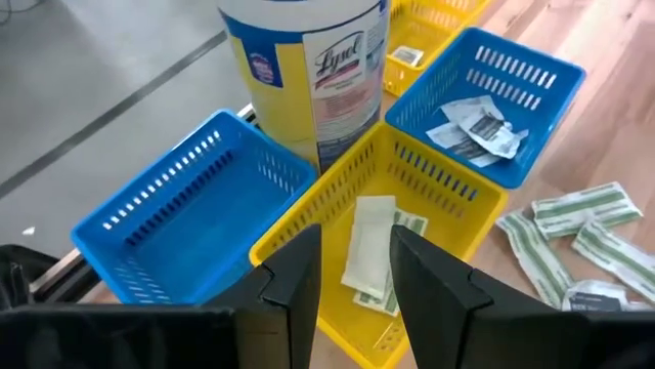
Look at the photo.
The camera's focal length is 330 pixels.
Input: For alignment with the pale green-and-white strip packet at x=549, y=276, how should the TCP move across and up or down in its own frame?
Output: right: 15.9 cm, down: 9.5 cm
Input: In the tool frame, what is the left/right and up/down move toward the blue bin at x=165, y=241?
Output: left: 15.4 cm, down: 8.7 cm
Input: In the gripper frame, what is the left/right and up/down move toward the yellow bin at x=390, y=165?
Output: right: 4.3 cm, down: 2.7 cm
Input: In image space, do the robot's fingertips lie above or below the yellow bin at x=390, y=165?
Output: below
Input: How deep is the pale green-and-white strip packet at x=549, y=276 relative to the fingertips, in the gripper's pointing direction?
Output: 11.9 cm
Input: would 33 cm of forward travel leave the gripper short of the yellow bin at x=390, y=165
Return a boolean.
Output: false
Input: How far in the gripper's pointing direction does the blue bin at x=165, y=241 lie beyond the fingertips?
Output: 15.8 cm
